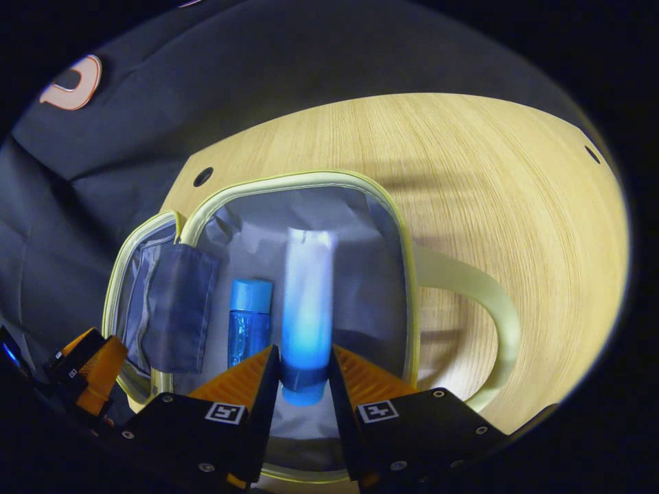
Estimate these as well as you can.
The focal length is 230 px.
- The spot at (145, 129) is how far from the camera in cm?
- 26.8 cm.
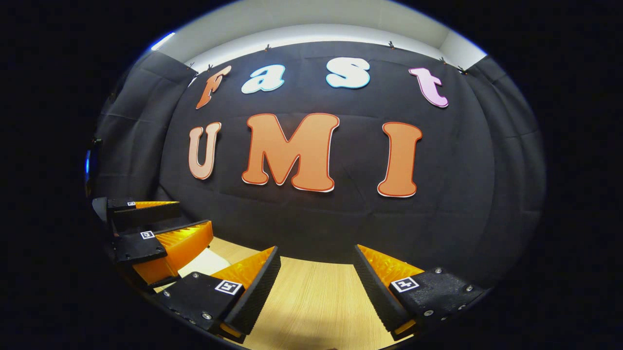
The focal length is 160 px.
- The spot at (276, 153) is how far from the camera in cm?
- 54.1 cm.
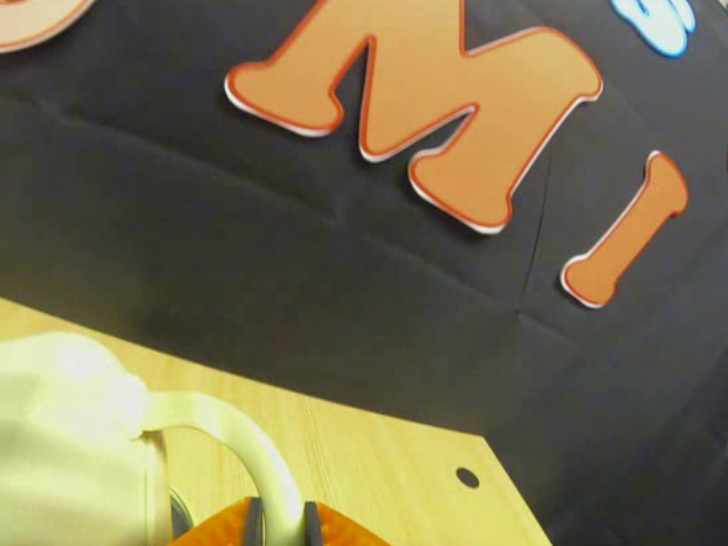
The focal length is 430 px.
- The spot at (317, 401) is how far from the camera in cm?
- 65.7 cm.
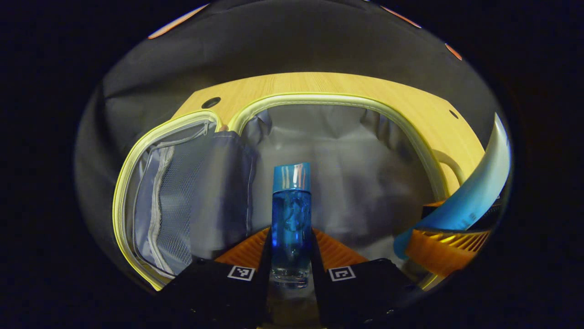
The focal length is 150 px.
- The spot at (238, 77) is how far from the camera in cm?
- 33.7 cm.
